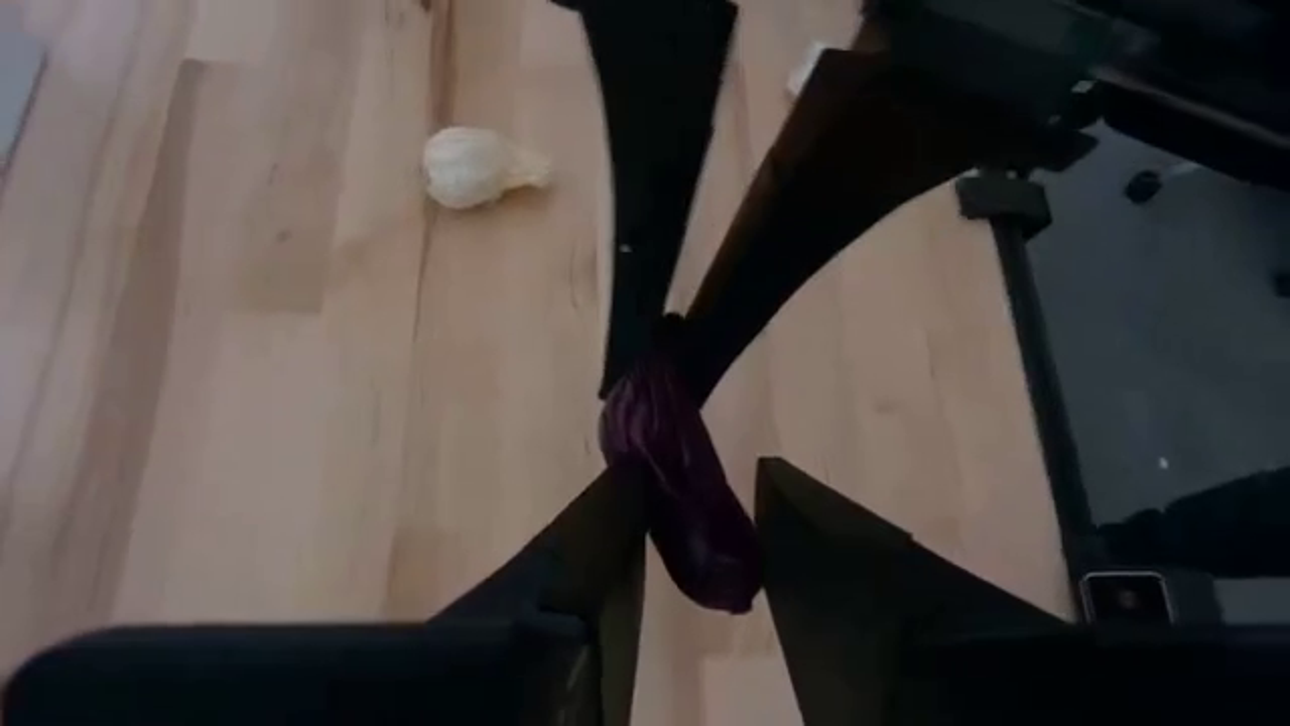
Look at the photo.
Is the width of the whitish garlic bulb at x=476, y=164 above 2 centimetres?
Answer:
Yes
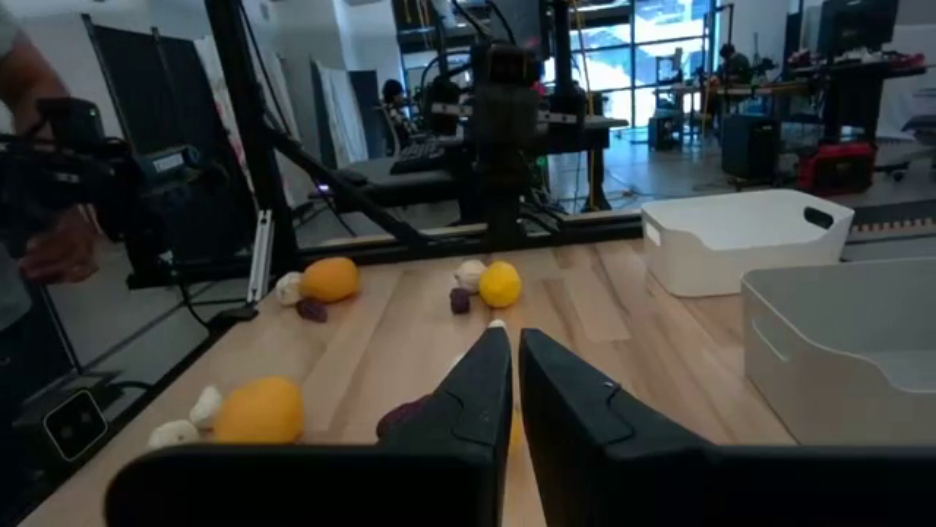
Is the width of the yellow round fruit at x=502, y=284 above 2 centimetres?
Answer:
Yes
